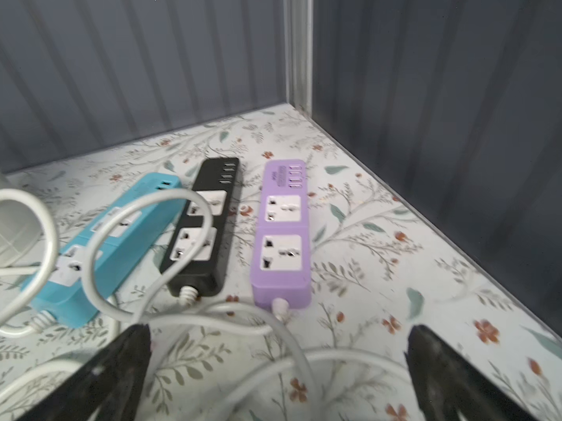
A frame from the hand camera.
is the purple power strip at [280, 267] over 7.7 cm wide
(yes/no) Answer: no
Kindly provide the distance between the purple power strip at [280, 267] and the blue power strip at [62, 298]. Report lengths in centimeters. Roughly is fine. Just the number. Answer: 16
